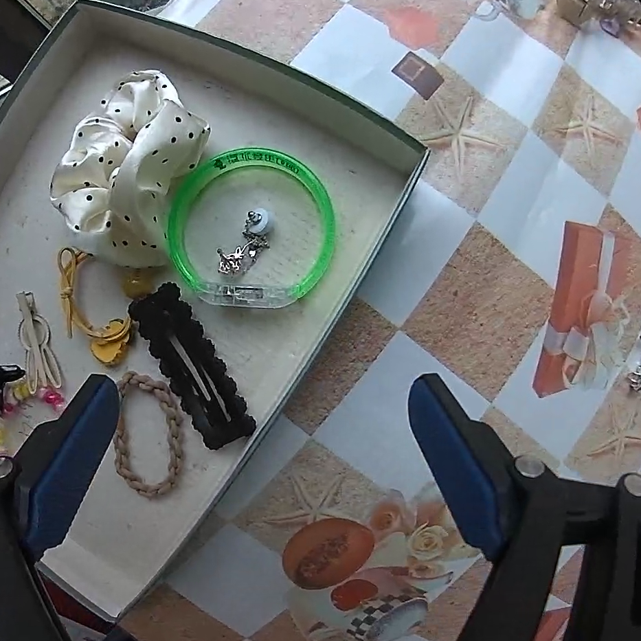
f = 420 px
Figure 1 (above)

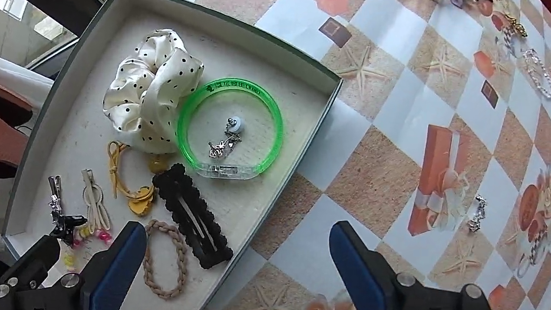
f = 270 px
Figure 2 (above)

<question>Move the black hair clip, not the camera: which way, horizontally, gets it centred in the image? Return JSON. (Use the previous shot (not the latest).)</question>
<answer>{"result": "right"}</answer>
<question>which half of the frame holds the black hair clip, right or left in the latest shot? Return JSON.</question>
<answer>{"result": "left"}</answer>
